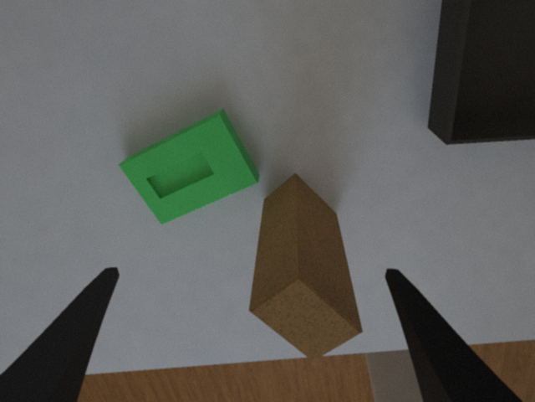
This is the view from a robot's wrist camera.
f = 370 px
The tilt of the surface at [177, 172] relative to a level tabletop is 0°.
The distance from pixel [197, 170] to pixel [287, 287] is 10.2 cm.
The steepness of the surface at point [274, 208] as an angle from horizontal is 90°.
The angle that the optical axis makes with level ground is 62°.
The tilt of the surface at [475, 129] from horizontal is 90°.
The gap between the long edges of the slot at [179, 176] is 1.4 cm.
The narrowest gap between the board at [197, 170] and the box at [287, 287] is 1.3 cm.
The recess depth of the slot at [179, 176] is 0.3 cm.
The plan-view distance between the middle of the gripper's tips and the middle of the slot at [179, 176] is 5.0 cm.
